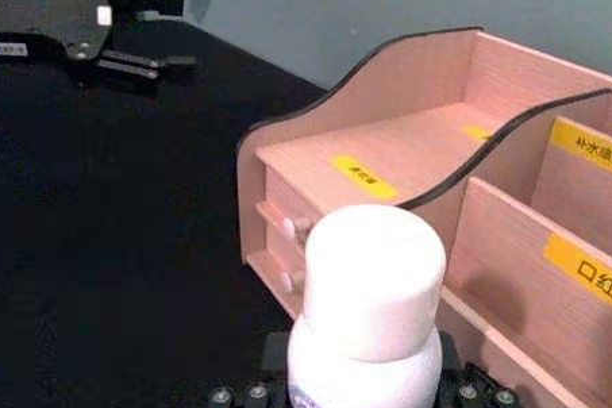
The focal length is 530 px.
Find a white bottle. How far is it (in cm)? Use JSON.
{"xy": [362, 353], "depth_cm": 12.4}
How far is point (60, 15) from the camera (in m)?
0.340
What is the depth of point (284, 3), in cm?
65.6
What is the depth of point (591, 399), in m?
0.220
